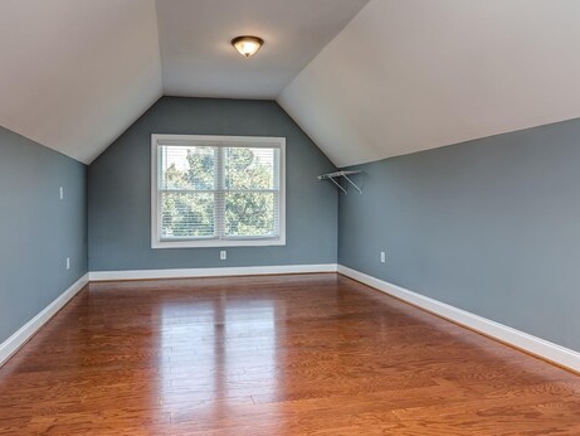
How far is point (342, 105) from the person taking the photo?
4.55 meters

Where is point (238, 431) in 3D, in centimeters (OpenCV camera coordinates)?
(-24, 98, 194)

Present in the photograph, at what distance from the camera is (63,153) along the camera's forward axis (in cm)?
408

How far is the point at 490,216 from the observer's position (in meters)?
3.46

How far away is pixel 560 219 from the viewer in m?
2.86

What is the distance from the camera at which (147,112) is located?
5.44 meters

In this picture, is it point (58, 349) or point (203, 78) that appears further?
point (203, 78)

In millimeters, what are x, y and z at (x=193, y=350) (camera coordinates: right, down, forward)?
(-688, 936, 2959)

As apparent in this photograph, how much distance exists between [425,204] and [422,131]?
0.73m

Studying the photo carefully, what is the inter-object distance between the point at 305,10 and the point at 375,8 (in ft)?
1.66

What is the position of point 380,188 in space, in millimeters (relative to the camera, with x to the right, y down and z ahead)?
(1051, -348, 5087)

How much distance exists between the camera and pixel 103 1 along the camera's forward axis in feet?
7.83

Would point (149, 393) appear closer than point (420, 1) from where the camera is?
Yes

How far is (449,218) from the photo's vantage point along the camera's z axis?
393 centimetres

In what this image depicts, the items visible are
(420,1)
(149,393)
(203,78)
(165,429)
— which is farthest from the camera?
(203,78)

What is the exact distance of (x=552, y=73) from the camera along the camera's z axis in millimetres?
2547

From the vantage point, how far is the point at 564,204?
284cm

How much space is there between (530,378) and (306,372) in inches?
51.6

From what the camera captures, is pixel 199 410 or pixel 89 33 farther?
pixel 89 33

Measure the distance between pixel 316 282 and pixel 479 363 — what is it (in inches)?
108

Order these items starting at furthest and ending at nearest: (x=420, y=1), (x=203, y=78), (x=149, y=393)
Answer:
1. (x=203, y=78)
2. (x=420, y=1)
3. (x=149, y=393)

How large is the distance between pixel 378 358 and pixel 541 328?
44.2 inches

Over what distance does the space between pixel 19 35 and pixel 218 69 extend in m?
2.58
